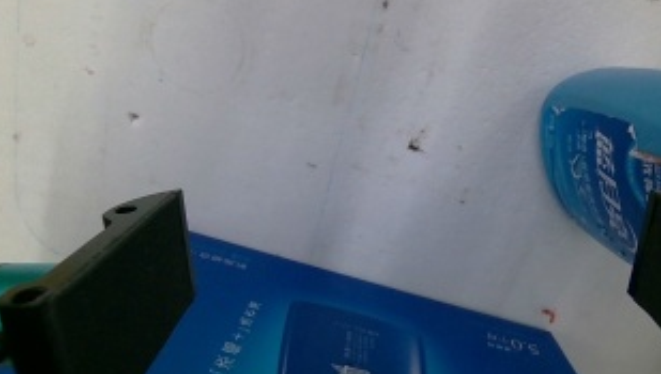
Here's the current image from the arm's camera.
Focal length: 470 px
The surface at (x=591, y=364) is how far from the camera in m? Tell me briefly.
0.28 m from the camera.
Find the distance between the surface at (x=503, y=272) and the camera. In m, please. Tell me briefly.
Maybe 0.27 m.
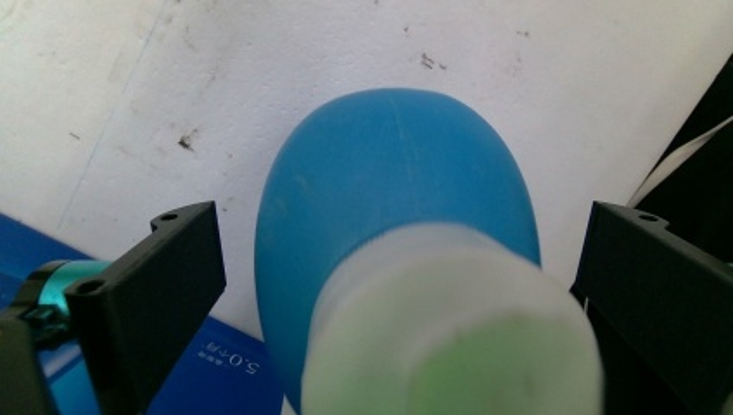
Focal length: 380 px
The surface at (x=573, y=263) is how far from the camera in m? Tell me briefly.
0.25 m from the camera.
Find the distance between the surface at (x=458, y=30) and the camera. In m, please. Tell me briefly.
Maybe 0.21 m.
